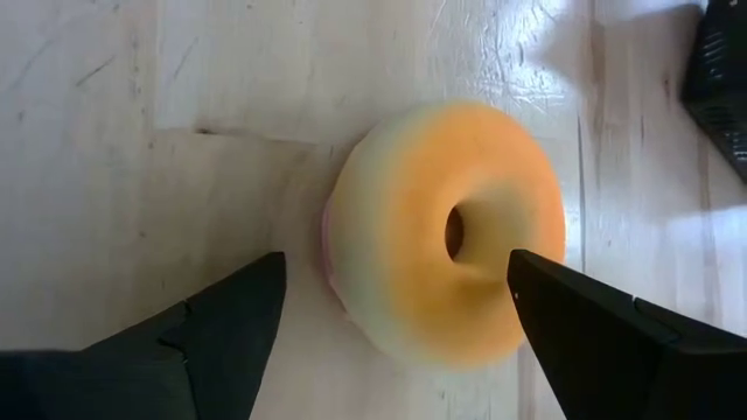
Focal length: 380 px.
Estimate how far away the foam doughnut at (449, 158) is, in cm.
11.2
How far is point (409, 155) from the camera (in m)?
0.101
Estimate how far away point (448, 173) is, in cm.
10.5
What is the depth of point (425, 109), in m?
0.109
